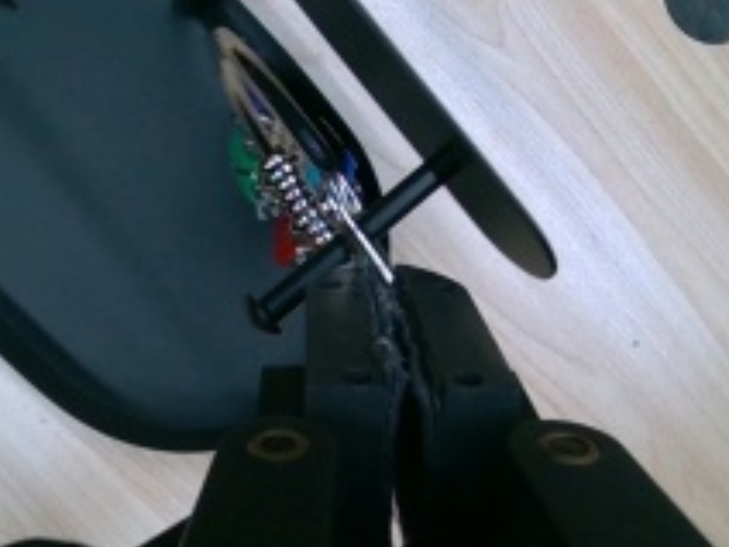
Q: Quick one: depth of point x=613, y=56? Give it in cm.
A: About 33.3 cm
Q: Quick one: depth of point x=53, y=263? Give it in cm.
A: About 29.7 cm
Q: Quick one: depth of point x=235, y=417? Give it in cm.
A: About 31.2 cm
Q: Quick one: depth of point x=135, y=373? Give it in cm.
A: About 30.4 cm
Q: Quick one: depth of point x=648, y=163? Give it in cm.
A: About 33.8 cm
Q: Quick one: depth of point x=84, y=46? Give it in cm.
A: About 29.3 cm
